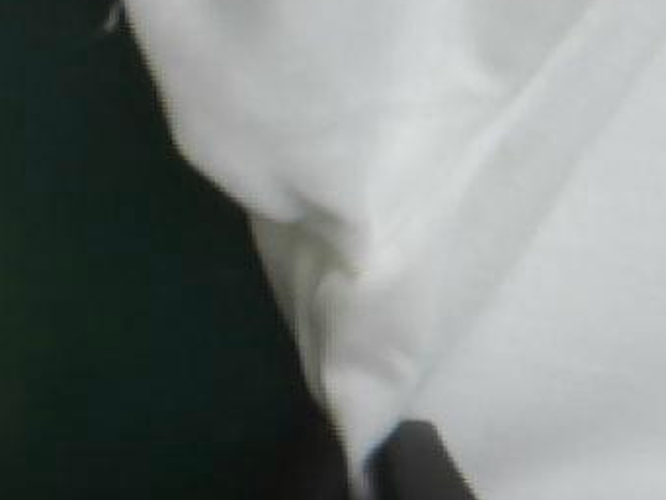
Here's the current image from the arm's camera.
- Estimate the true distance between pixel (57, 157) and pixel (557, 418). Give it in cm. Roughly is fine. Answer in a sentence.
- Measured in 3D, the distance from pixel (57, 157) to pixel (557, 418) is 7cm.
- Please tell me the depth of pixel (208, 274) as seen from the camera. Give it in cm. Roughly is fine. Answer in a sentence.
- The image puts pixel (208, 274) at a depth of 12cm.
- Could you tell me how far apart pixel (459, 479) and pixel (153, 385) really are, in cm? Roughly is fine. Answer in a sentence.
- The vector from pixel (459, 479) to pixel (153, 385) has a length of 4cm.
- Compute the depth of pixel (57, 157) in camera coordinates. Give it in cm. Roughly is fine. Answer in a sentence.
- The distance between the lens and pixel (57, 157) is 11cm.
